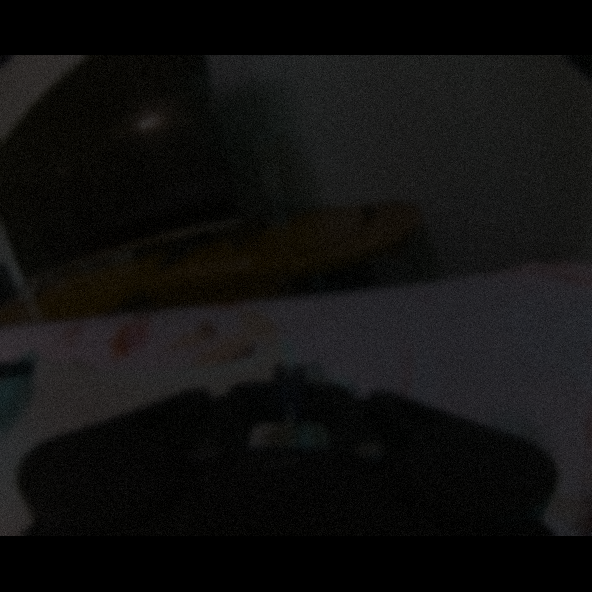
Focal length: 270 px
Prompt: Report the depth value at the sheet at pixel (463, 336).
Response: 19.3 centimeters from the camera.

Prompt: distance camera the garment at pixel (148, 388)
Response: It's roughly 18.0 centimeters from the lens.

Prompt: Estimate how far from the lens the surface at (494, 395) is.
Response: 14.2 centimeters from the camera.

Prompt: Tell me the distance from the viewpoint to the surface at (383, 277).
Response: 84.6 centimeters or so.

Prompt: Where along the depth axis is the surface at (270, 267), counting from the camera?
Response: It's 55.5 centimeters away.

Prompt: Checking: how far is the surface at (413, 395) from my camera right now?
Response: The depth is 16.2 centimeters.

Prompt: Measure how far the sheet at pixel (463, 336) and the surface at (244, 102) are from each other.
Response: roughly 89.3 centimeters

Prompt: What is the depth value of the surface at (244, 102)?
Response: I'd say 70.3 centimeters.

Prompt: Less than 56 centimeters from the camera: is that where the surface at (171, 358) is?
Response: Yes

